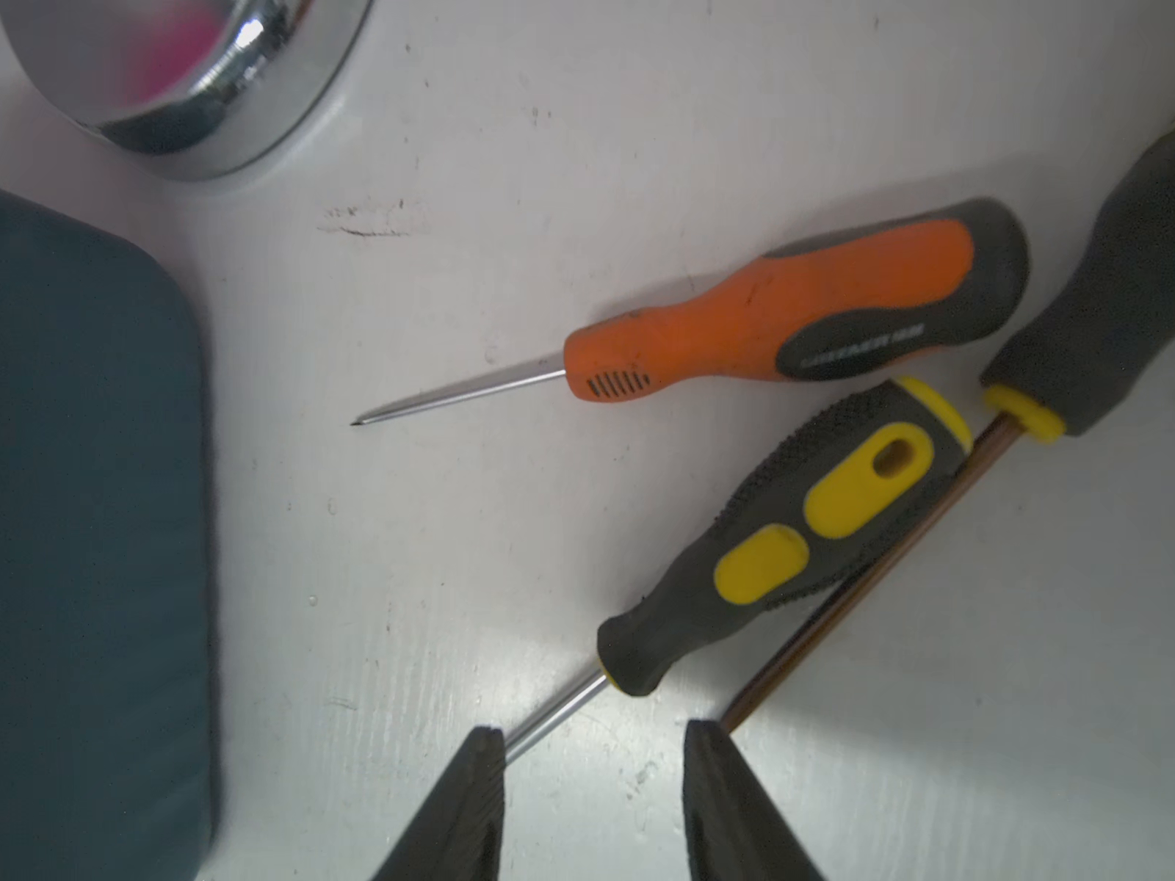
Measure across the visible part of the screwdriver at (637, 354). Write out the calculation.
Real span ≈ 15.5 cm
Endpoints: (360, 424), (1027, 258)
Apparent span = √((1027 − 360)² + (424 − 258)²) = 687 px
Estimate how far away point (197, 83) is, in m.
0.139
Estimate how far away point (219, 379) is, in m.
0.168
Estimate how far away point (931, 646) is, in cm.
10.4
